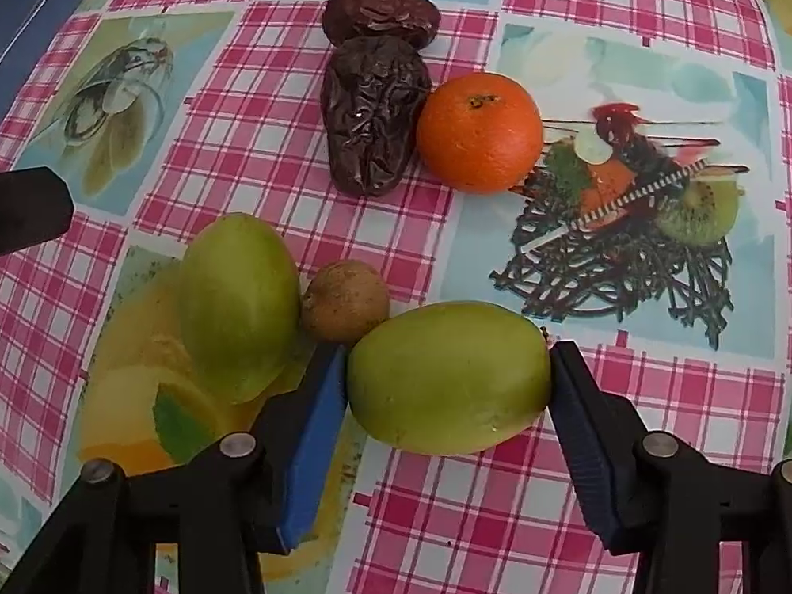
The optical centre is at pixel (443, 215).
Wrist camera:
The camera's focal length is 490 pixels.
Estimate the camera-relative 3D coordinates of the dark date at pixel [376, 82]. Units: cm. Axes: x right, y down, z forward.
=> (-2.1, -4.6, 14.8)
